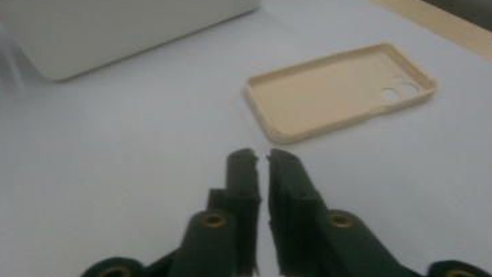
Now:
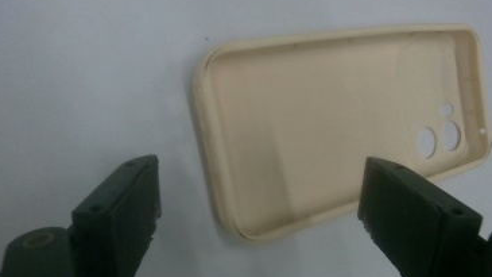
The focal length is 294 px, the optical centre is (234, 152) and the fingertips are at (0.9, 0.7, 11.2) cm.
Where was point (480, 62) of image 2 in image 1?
[403, 52]
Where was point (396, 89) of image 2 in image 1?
[356, 81]
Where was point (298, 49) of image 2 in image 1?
[291, 72]
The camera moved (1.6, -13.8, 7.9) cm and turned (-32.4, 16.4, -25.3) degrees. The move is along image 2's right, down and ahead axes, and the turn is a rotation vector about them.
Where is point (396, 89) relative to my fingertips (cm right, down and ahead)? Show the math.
In image 1: (356, 81)
Lens distortion: small
Without the rotation = (356, 81) rotated by (32.4, -16.4, 25.3) degrees = (349, -61)
Disparity in y = -61 - 89 = -150 px
Pixels from centre = -61 - 152 = -213 px
Depth = (focal length × move down - pixels from centre × move ahead) / disparity = (294 × (-13.8) - (-213) × 7.9) / (-150) = (-4057.2 - (-1682.7)) / (-150) = -2374.5 / (-150) = 15.8 cm
Right of the camera = (x - centre x) × depth / focal length = (396 - 234) × 15.8 / 294 = 8.7 cm
Down from the camera = (y - centre y) × depth / focal length = (89 - 152) × 15.8 / 294 = -3.4 cm
From the fingertips = (right, down, depth) - fingertips = (8.7, -3.4, 15.8) - (0.9, 0.7, 11.2) = (7.8, -4.1, 4.6) cm
If I closed now, would that point be between the fingertips? no
